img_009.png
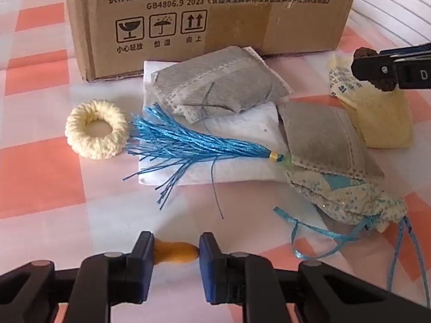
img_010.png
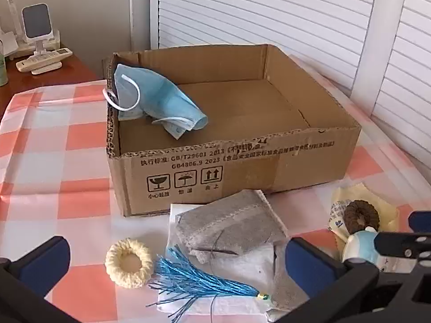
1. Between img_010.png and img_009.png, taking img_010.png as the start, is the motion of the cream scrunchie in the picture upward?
Yes.
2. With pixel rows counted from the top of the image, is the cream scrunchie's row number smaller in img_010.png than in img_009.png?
No.
